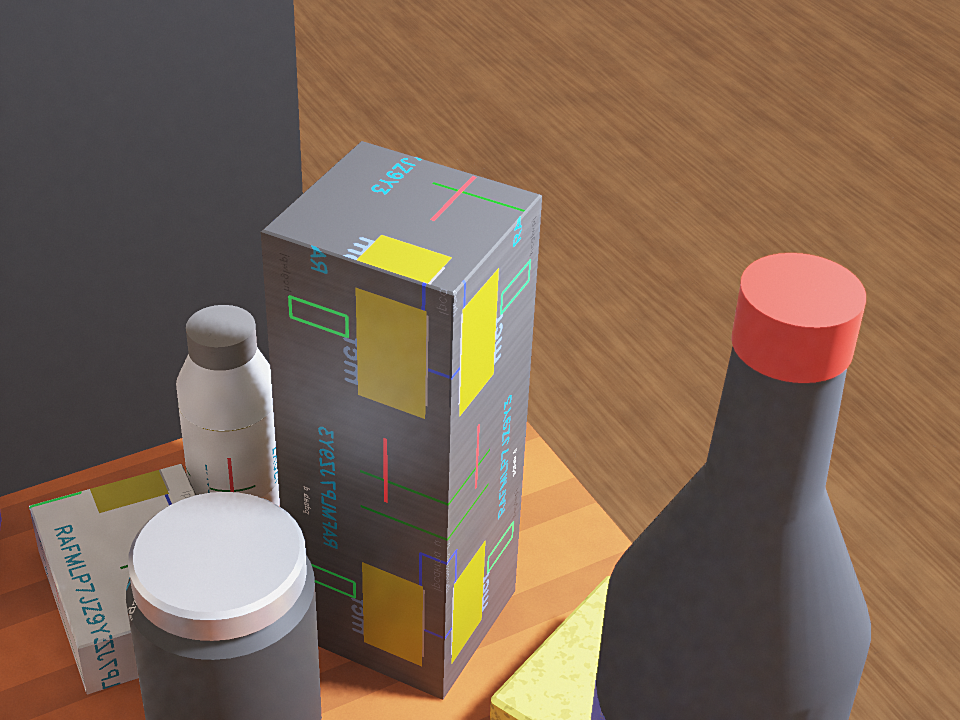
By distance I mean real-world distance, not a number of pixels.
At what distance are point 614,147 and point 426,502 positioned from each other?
2.002 m

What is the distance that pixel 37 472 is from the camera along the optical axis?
1049 millimetres

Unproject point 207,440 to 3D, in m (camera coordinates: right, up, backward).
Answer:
(-0.121, -0.036, -0.688)

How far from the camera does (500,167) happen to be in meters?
2.468

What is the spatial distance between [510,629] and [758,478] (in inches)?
12.03

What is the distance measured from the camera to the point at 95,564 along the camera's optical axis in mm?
660

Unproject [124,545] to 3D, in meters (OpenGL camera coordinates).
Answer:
(-0.154, -0.080, -0.669)

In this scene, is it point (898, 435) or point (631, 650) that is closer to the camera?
point (631, 650)

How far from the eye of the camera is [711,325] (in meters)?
2.166

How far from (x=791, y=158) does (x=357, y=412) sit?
205.5cm

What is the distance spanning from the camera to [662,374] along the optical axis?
2079 mm

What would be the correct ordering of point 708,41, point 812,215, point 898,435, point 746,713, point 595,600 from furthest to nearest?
point 708,41 > point 812,215 > point 898,435 > point 595,600 > point 746,713

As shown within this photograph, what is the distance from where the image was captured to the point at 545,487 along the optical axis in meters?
0.749

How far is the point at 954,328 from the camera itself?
217.8 cm

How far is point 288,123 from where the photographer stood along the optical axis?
0.987 metres

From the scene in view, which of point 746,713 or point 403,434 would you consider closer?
point 746,713

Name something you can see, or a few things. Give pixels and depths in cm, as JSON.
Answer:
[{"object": "box", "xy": [403, 402], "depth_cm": 55.4}]

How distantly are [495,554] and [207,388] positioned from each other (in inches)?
5.72
